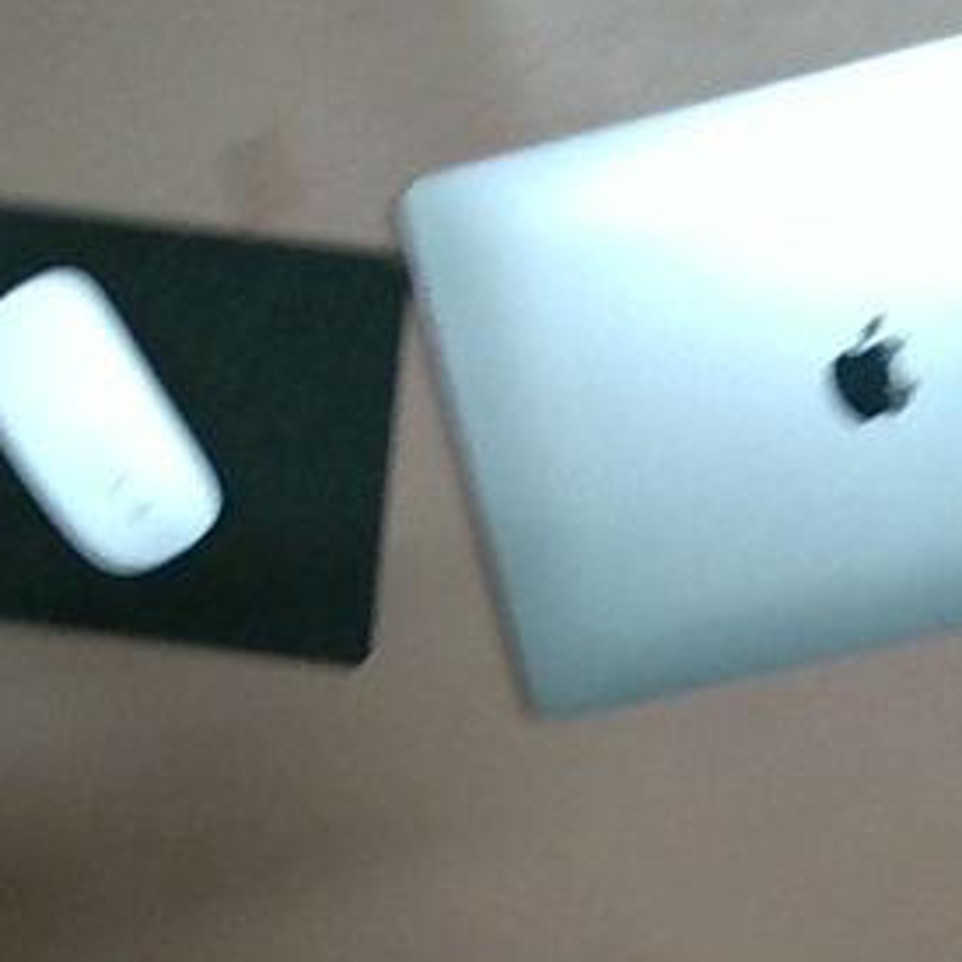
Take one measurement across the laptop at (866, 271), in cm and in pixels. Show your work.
Real size ≈ 21.0 cm
Edges: (818, 75), (953, 626)
Size in the image = √((953 − 818)² + (626 − 75)²) = 567 px
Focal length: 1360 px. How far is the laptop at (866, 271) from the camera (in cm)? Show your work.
Depth = focal length × real size ÷ size in the image = 1360 × 21.0 ÷ 567 = 50.4 cm
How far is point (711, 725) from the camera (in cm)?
54.9
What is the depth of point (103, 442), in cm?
50.1
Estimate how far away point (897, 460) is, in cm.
51.2
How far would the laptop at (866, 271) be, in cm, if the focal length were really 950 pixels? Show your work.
Depth = focal length × real size ÷ size in the image = 950 × 21.0 ÷ 567 = 35.2 cm
